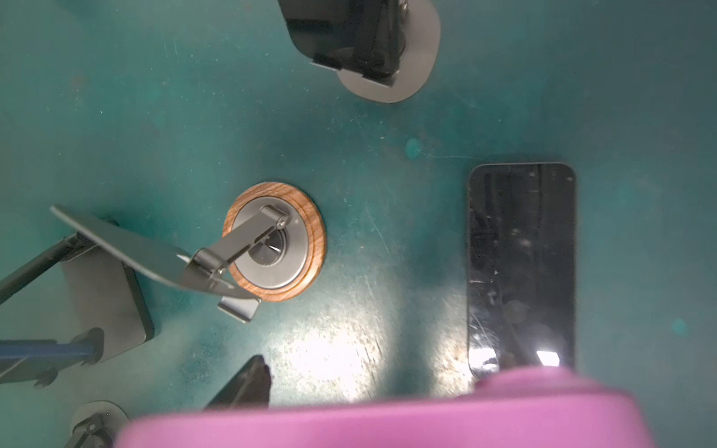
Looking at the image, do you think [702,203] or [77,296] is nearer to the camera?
[702,203]

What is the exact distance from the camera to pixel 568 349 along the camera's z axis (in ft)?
0.665

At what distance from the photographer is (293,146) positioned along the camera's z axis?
0.841 ft

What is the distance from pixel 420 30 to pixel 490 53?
55mm

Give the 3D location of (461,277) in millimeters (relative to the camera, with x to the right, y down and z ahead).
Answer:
(78, 37, 224)

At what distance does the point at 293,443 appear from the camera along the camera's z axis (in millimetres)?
52

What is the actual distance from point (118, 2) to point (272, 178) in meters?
0.234

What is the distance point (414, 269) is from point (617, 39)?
0.204 m

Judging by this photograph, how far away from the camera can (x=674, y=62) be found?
173 mm

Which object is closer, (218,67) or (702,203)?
(702,203)

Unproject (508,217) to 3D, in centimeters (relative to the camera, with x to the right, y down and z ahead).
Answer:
(10.8, -0.5, 20.7)

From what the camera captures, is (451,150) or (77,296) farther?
(77,296)

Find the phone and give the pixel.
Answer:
(381, 438)

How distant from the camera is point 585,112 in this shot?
7.51 inches

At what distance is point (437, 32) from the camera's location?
21.3 centimetres

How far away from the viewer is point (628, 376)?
0.647 ft

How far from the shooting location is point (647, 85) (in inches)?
7.03

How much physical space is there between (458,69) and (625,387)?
23.7 centimetres
